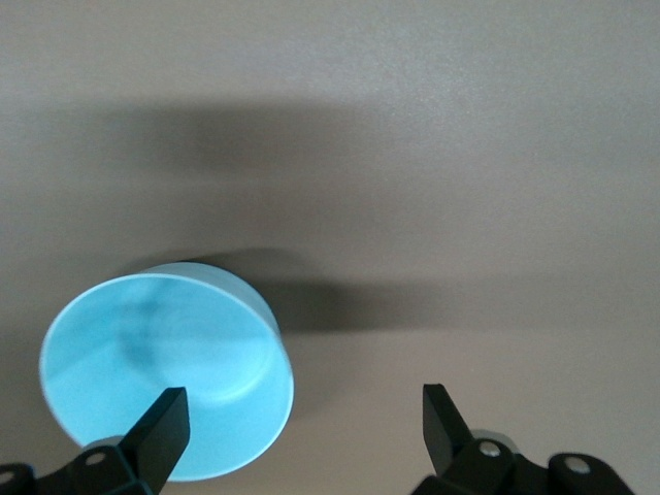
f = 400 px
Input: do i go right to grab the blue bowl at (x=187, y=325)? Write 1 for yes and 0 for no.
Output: 0
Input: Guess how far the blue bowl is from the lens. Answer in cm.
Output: About 22.9 cm.
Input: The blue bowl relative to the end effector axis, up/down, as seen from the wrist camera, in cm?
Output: 0.8 cm up.
